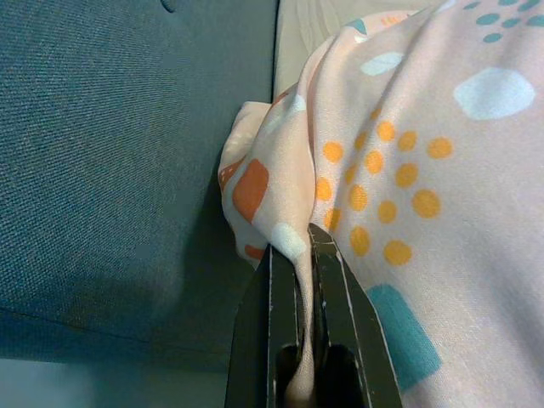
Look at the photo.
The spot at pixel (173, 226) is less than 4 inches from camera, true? no
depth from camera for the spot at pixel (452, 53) 5 inches
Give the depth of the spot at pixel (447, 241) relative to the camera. 4 inches
